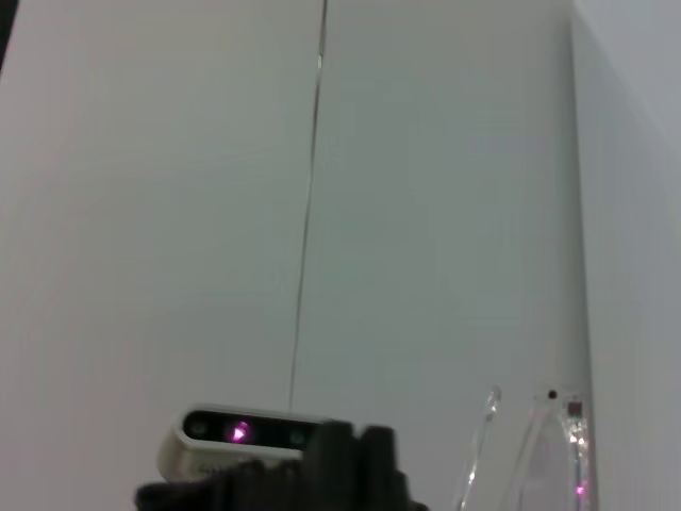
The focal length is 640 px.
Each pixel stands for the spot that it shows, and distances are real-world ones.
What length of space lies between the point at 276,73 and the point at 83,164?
0.820 ft

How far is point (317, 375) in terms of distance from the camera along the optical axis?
74.6 cm

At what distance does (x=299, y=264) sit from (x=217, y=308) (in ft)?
0.357

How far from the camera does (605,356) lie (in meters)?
0.730

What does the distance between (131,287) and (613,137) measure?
1.907 feet

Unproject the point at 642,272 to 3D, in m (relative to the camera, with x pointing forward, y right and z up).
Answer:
(0.676, 0.306, -0.015)

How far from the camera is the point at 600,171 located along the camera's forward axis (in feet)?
2.524

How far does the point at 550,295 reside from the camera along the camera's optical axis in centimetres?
80.5

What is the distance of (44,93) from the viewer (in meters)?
0.758

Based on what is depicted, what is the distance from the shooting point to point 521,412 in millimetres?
768

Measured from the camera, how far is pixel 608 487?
709 millimetres

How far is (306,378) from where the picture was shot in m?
0.744

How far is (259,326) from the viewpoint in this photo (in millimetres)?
755

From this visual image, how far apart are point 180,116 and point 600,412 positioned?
58.8cm

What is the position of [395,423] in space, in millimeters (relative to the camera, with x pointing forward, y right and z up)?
(740, 54, -190)

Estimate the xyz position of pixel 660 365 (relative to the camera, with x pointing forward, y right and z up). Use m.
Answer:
(0.635, 0.305, -0.106)

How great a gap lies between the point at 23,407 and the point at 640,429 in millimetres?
643

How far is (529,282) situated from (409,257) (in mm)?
156
